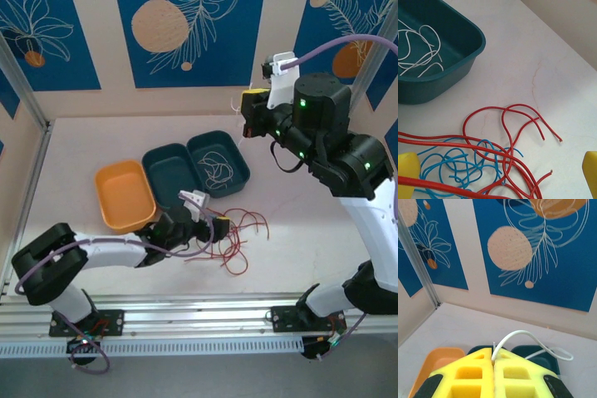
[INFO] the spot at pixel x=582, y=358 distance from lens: 0.62 m.
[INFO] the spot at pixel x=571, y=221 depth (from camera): 0.46 m.
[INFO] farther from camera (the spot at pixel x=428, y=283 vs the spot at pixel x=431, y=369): The spot at pixel x=428, y=283.
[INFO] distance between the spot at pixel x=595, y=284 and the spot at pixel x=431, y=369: 0.68 m.
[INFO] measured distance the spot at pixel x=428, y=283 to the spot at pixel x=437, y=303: 0.15 m.
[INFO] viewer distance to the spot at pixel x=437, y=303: 1.01 m.
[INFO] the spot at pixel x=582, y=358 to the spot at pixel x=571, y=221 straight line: 0.48 m.
